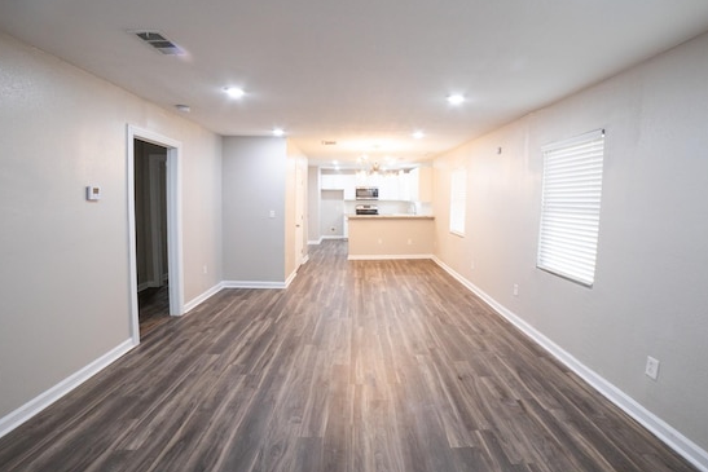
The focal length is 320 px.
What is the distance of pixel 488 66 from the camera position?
2.23m

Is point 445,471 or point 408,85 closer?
point 445,471

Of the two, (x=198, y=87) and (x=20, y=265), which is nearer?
(x=20, y=265)

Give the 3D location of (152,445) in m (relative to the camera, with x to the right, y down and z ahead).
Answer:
(-1.17, 1.23, 2.00)

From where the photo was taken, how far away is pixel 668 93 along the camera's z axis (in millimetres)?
1846

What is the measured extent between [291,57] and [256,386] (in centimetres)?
246

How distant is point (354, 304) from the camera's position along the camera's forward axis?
14.9ft

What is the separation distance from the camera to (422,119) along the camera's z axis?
3.82m

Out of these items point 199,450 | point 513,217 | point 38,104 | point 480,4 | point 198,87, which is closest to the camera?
point 480,4

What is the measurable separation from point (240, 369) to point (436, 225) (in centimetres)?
566

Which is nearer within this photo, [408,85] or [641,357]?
[641,357]

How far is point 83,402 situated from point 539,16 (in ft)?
12.5

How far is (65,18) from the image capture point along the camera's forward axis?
1.85m

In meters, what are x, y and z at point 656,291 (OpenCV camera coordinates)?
(1.96, 0.36, 1.93)

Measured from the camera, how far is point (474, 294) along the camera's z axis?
489 cm

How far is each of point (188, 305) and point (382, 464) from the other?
3.45 meters

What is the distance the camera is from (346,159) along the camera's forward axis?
801 cm

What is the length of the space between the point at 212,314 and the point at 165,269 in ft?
6.84

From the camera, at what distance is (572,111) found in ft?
8.94

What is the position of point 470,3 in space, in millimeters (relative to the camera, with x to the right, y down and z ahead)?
(587, -1164, 1520)

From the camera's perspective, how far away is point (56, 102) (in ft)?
7.91

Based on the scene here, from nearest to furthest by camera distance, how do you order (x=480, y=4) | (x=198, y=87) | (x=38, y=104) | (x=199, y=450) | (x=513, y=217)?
(x=480, y=4), (x=199, y=450), (x=38, y=104), (x=198, y=87), (x=513, y=217)

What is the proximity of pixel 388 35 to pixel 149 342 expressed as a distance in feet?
11.7
